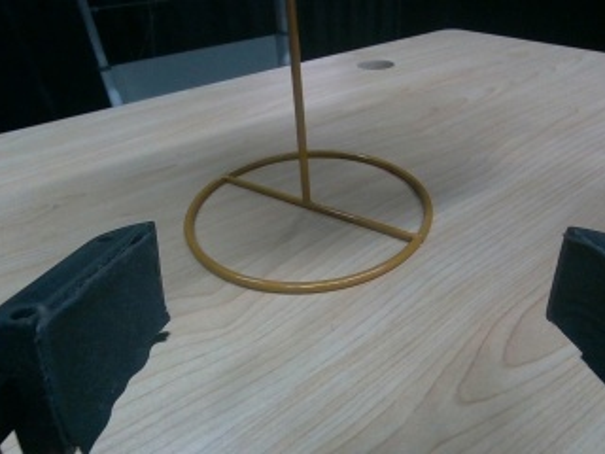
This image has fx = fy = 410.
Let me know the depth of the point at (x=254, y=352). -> Roughly 18.4 centimeters.
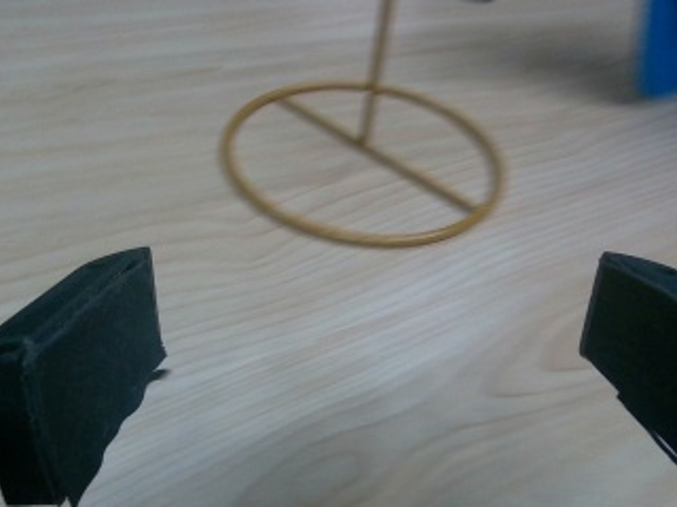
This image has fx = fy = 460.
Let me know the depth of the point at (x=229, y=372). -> Roughly 16.1 centimeters.
